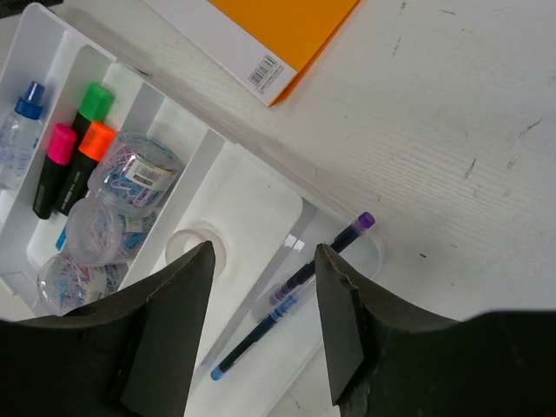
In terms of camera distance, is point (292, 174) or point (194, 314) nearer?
point (194, 314)

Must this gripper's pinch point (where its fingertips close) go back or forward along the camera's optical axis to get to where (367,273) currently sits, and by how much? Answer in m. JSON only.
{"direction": "forward", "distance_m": 0.108}

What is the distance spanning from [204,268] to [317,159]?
0.169 m

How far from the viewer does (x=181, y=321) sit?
0.320ft

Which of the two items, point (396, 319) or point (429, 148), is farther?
point (429, 148)

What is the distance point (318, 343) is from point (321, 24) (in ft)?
0.825

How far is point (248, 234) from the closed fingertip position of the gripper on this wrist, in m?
0.145

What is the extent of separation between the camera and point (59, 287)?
1.033 ft

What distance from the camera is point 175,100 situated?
282mm

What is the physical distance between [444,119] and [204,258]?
201mm

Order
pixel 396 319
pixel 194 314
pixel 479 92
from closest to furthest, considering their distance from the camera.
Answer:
pixel 396 319, pixel 194 314, pixel 479 92

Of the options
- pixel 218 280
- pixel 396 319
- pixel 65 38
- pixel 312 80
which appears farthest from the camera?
pixel 65 38

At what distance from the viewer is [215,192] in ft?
0.994

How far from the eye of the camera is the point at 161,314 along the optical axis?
0.269ft

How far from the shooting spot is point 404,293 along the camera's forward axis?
25.2 cm

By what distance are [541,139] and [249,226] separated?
0.218 metres

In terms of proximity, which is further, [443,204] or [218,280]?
[218,280]

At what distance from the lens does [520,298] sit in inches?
8.89

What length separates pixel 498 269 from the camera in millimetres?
230

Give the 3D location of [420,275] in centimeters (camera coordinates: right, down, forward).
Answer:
(10.4, 4.6, 24.8)

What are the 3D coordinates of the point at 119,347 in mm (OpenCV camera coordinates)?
(-29, 24, 61)

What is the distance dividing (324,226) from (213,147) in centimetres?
11.4

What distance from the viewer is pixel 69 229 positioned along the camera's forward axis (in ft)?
0.985

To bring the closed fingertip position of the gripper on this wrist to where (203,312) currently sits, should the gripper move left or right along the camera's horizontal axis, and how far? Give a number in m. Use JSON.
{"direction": "left", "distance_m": 0.022}

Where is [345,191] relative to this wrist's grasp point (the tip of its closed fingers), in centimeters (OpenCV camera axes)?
(5.9, -3.4, 11.7)

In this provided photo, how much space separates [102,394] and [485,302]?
0.813 ft

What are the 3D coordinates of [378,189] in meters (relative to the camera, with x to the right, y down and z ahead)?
(0.076, -0.018, 0.257)
